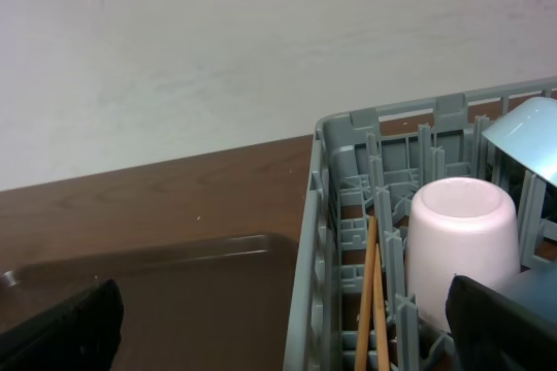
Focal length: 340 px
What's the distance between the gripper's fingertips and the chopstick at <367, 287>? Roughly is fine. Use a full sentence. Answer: The separation between the fingertips and the chopstick at <367, 287> measures 19 centimetres.
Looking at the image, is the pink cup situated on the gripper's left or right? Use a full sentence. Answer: In the photo, the pink cup is found to the right of the gripper.
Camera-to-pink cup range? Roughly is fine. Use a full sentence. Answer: The distance from the camera to the pink cup comes out to 19 centimetres.
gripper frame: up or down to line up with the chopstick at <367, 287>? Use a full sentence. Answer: In the gripper's own frame, pointing straight at the chopstick at <367, 287> requires the gripper to move down.
